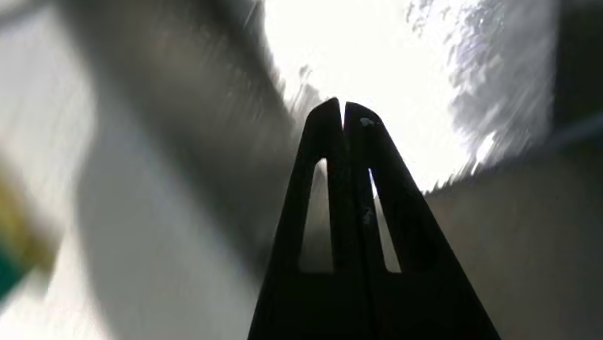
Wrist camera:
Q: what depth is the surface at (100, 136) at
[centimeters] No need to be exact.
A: 22 centimeters
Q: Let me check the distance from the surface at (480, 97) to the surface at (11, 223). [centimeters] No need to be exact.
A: 36 centimeters
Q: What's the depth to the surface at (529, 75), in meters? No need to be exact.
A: 0.43 meters
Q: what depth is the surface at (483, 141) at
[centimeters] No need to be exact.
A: 45 centimeters
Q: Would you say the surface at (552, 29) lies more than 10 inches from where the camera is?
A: yep
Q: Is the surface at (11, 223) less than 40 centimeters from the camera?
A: yep
